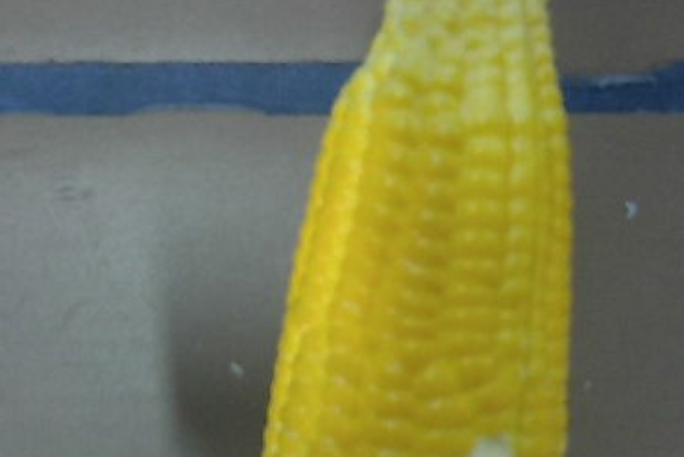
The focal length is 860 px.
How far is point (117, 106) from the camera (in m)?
0.172
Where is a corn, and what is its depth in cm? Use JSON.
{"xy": [416, 419], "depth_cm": 12.3}
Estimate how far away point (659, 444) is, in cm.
19.1
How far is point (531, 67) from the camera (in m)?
0.120
